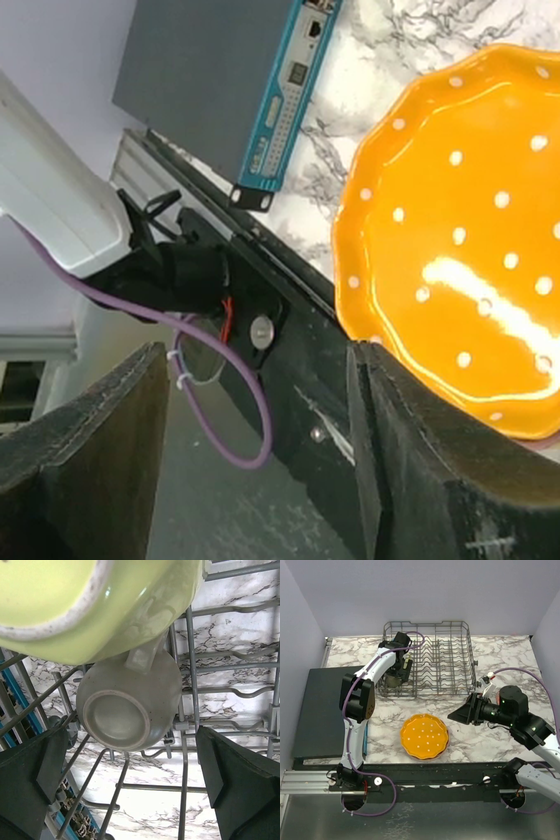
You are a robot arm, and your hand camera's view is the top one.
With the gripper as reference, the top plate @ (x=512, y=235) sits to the right.
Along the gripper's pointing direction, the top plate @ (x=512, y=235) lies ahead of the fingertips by 5.6 in.
